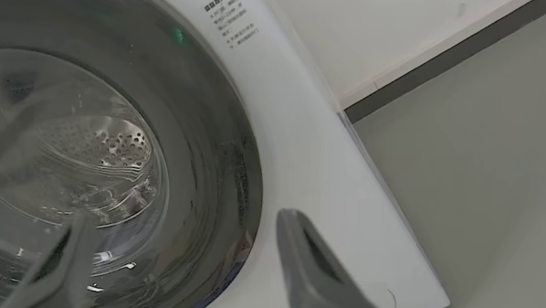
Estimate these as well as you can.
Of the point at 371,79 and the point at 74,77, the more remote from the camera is the point at 371,79.
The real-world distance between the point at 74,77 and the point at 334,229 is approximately 33.2 centimeters.
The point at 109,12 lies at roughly 36.2 centimeters from the camera.
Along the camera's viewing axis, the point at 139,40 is 37.8 centimeters out.
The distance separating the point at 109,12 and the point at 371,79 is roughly 84.4 centimeters.
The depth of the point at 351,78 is 112.2 centimeters.
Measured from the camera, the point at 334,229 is 54.2 centimeters away.
